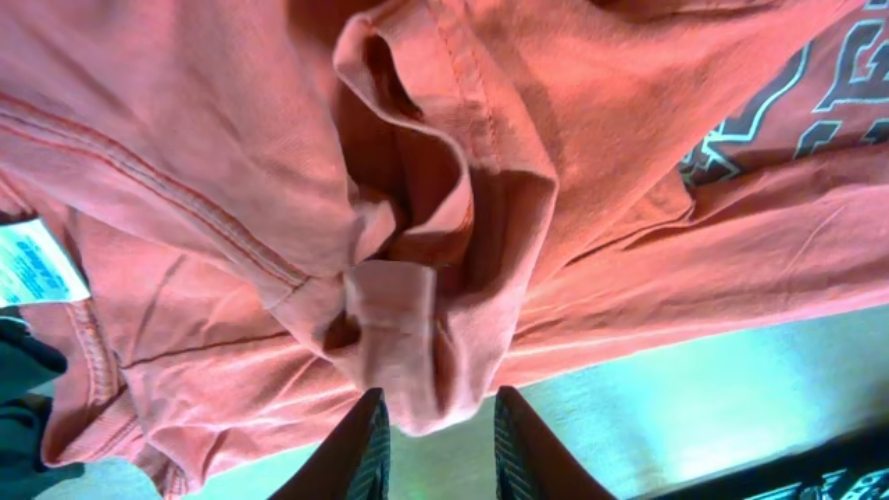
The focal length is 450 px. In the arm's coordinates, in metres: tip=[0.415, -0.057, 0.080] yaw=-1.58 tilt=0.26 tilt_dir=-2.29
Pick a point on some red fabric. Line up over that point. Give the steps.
Red fabric: pixel (368, 181)
Spot straight below the gripper: (416, 291)
Offset right in the picture ≈ -0.010 m
Offset up in the picture ≈ 0.021 m
Picture right, in the arm's axes = (cos(yaw), sin(yaw)) = (cos(-1.58), sin(-1.58)) = (-0.009, -1.000)
Picture up, in the arm's axes = (-sin(yaw), cos(yaw)) = (1.000, -0.009)
Move = offset right × picture right + offset up × picture up = -0.010 × (-0.009, -1.000) + 0.021 × (1.000, -0.009) = (0.021, 0.010) m
Goal = tip + move = (0.415, -0.057) + (0.021, 0.010) = (0.436, -0.047) m
Distance to move = √(0.021² + 0.010²) = 0.023 m
Lined up before moving (within 0.02 m)? 0.023 ≥ 0.02, so no
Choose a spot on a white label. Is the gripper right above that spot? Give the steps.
White label: pixel (42, 278)
Spot straight below the gripper: (416, 291)
Offset right in the picture ≈ -0.120 m
Offset up in the picture ≈ -0.012 m (measured parallel to the ground, though from here the point appears above the landing spot)
Picture right, in the arm's axes = (cos(yaw), sin(yaw)) = (cos(-1.58), sin(-1.58)) = (-0.009, -1.000)
Picture up, in the arm's axes = (-sin(yaw), cos(yaw)) = (1.000, -0.009)
Move = offset right × picture right + offset up × picture up = -0.120 × (-0.009, -1.000) + (-0.012) × (1.000, -0.009) = (-0.011, 0.120) m
Goal = tip + move = (0.415, -0.057) + (-0.011, 0.120) = (0.404, 0.063) m
Distance to move = √((-0.011)² + 0.120²) = 0.121 m
Lined up (within 0.02 m)? 0.121 ≥ 0.02, so no
